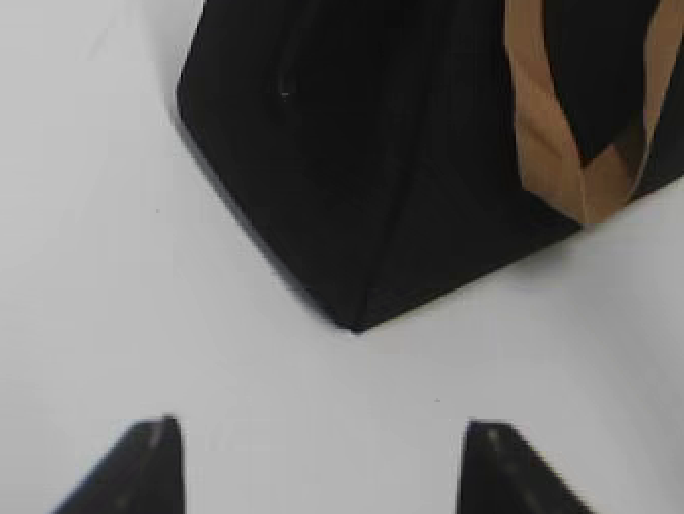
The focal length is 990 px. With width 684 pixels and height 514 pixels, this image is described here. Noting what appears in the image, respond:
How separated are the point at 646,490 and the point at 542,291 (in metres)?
0.10

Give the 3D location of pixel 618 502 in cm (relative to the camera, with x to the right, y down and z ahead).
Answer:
(11.0, 9.8, 40.9)

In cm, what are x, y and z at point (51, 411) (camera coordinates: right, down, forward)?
(-11.3, 6.0, 38.7)

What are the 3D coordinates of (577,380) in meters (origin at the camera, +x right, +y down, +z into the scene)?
(0.103, 0.054, 0.444)

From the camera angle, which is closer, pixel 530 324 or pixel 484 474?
pixel 484 474

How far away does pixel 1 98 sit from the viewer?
1.606ft

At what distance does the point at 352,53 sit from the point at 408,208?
0.06m

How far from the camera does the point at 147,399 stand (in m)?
0.40

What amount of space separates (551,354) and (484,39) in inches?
6.36

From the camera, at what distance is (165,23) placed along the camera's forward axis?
55.1 cm

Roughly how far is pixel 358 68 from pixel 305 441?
0.15 meters

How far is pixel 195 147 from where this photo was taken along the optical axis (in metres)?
0.49

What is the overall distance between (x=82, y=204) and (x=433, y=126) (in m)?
0.18

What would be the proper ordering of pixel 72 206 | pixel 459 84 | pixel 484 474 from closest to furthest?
pixel 484 474
pixel 459 84
pixel 72 206

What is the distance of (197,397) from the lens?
0.40 meters

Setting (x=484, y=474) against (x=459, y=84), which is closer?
(x=484, y=474)

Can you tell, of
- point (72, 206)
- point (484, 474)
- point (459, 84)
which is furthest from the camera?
point (72, 206)

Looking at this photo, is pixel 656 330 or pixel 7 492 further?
pixel 656 330

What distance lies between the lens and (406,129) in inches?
14.49

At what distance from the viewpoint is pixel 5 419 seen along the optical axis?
38.1cm

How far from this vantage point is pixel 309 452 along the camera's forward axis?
398mm

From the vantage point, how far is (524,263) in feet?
1.58
